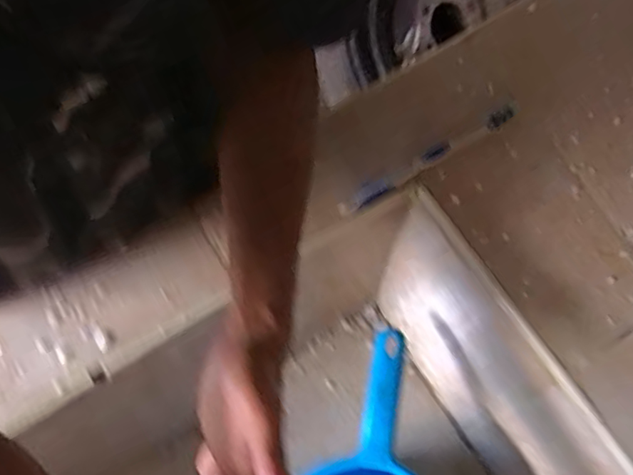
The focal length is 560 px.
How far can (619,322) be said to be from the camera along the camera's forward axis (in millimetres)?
443

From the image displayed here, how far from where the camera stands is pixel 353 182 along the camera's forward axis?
49.0 cm

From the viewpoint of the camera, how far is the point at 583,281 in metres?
0.455

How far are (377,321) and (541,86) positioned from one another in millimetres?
299

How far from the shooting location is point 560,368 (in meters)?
0.437

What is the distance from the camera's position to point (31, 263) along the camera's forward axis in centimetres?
38.0

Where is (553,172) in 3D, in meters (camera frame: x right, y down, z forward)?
(0.214, -0.059, 0.490)

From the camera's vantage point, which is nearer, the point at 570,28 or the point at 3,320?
the point at 3,320

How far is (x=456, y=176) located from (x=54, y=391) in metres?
0.374

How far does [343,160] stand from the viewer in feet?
1.612

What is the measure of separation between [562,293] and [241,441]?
0.287m

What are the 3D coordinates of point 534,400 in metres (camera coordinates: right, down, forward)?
(0.191, 0.142, 0.473)

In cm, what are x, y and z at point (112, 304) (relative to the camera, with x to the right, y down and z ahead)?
(-16.7, 5.6, 47.7)

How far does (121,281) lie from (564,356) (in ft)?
1.219

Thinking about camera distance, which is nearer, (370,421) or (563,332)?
(563,332)

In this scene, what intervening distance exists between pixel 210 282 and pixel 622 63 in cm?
43.4

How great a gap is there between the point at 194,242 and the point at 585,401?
0.345 meters

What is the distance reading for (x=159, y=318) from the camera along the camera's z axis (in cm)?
47.0

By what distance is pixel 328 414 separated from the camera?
1.977ft

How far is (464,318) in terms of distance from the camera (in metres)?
0.512
